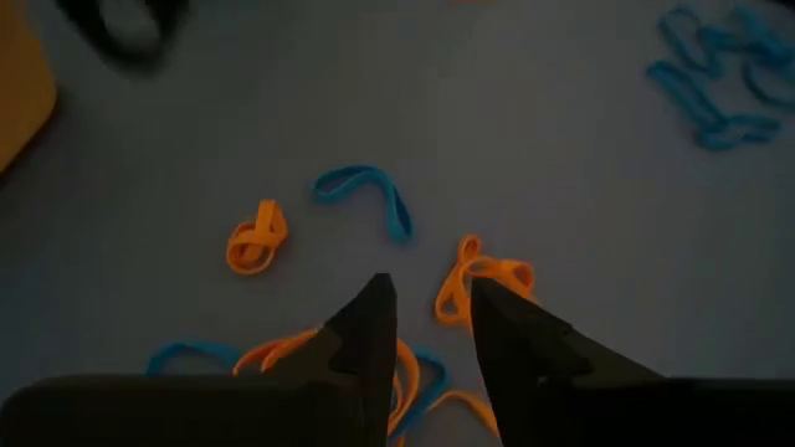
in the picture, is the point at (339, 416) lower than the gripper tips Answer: Yes.
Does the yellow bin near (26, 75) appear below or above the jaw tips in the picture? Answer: In the picture, the yellow bin near (26, 75) is above the jaw tips.
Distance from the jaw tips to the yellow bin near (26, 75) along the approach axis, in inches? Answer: 3.4 inches.
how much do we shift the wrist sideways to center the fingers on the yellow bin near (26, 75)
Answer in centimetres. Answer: Probably 17.1 centimetres left.
